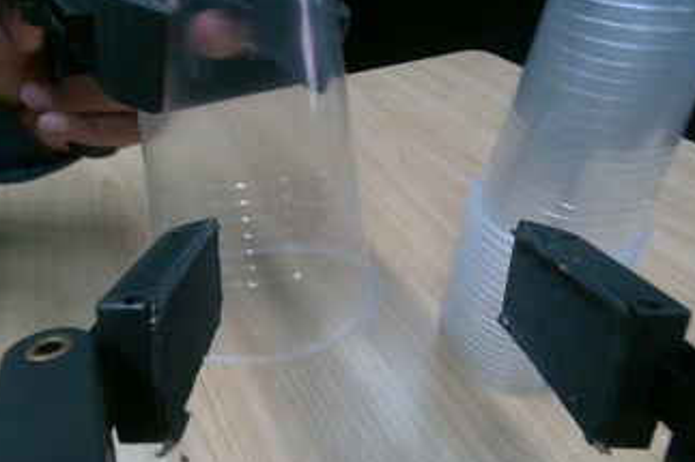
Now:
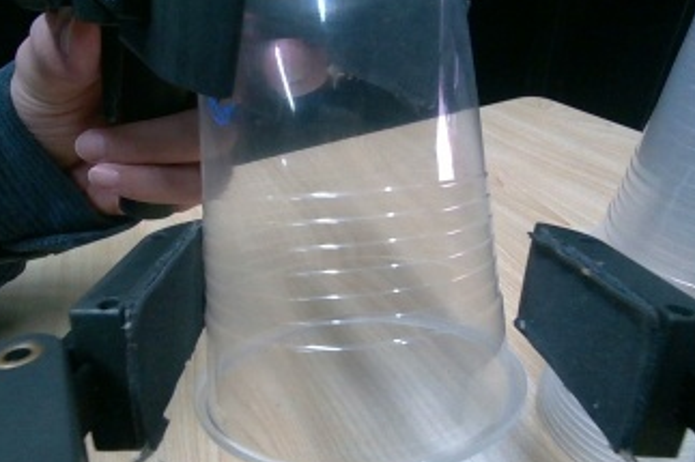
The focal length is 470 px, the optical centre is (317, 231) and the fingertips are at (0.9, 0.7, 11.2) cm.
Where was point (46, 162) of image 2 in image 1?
out of view
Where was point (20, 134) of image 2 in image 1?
out of view
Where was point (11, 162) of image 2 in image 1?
out of view
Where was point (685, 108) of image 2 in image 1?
[544, 61]
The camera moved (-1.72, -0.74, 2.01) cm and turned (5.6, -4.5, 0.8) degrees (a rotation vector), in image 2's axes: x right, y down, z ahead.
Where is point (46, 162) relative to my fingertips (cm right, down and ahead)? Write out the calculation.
In image 1: out of view, so can't triangulate
Depth by eye ≈ 19.4 cm
Right of the camera = (x - centre x) * depth / focal length = (46 - 317) * 19.4 / 470 = -11.2 cm
Down from the camera = (y - centre y) * depth / focal length = (162 - 231) * 19.4 / 470 = -2.8 cm
Offset = (right, down, depth) - fingertips = (-11.2, -2.8, 19.4) - (0.9, 0.7, 11.2) = (-12.1, -3.5, 8.2) cm
Between the fingers? no
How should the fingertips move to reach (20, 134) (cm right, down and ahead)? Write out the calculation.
In image 1: out of view, so can't triangulate
Depth by eye ≈ 18.8 cm
Right of the camera = (x - centre x) * depth / focal length = (20 - 317) * 18.8 / 470 = -11.9 cm
Down from the camera = (y - centre y) * depth / focal length = (134 - 231) * 18.8 / 470 = -3.9 cm
Offset = (right, down, depth) - fingertips = (-11.9, -3.9, 18.8) - (0.9, 0.7, 11.2) = (-12.8, -4.6, 7.6) cm
Between the fingers? no
